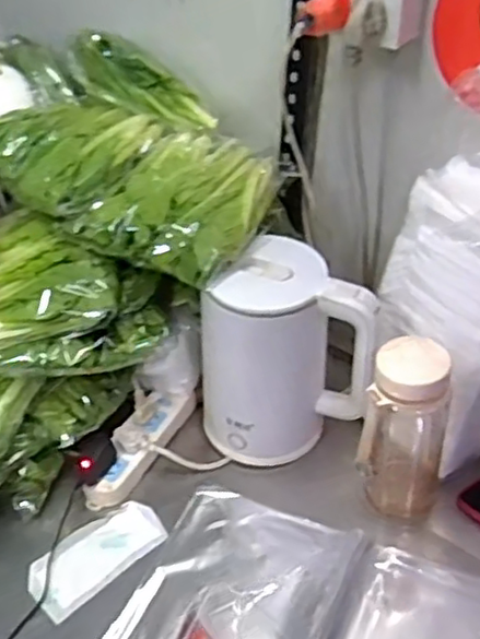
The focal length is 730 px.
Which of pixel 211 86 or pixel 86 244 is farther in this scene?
pixel 211 86

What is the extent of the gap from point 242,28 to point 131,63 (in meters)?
0.125

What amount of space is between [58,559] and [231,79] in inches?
22.59

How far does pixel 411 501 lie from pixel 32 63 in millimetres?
674

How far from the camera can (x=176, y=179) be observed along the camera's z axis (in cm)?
75.4

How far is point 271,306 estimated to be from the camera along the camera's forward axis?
696mm

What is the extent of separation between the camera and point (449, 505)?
791mm

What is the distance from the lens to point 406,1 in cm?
67.0

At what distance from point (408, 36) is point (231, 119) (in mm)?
269

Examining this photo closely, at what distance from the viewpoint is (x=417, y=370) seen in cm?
65.9

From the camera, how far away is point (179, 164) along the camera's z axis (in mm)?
802

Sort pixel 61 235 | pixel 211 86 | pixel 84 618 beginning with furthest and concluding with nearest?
pixel 211 86
pixel 61 235
pixel 84 618

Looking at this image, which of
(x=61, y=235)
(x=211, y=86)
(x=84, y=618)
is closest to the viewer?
(x=84, y=618)

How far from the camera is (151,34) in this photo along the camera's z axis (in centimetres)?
93.3

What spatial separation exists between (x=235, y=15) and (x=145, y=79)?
0.117 meters

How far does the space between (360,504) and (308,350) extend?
194 millimetres

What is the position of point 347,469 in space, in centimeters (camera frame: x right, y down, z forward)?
(12.2, 17.2, 81.9)

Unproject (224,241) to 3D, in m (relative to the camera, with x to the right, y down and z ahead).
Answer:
(-0.015, -0.073, 0.722)

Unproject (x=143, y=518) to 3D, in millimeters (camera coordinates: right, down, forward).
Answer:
(-106, 221, 788)

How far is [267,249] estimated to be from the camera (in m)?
0.759

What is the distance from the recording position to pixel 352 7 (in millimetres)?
671

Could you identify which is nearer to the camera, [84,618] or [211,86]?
[84,618]
